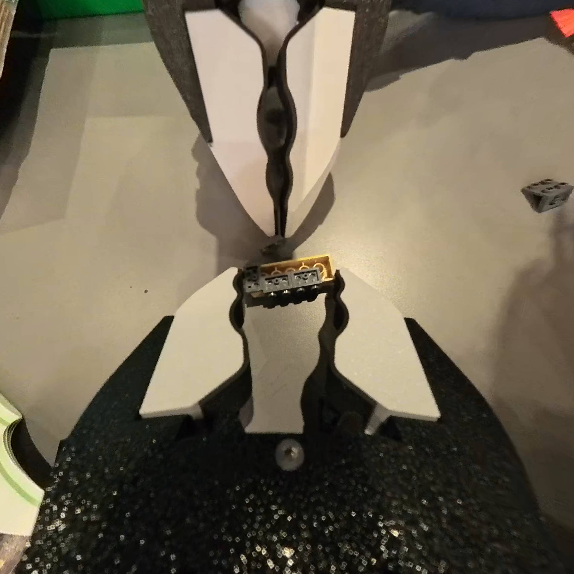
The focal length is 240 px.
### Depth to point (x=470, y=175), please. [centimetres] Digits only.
15.8

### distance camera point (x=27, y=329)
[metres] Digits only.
0.154

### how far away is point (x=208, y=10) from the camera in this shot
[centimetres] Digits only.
8.8

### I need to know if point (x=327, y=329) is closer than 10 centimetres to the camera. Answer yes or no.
no

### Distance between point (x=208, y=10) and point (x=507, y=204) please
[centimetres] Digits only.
18.4

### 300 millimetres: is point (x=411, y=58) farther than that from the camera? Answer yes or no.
no

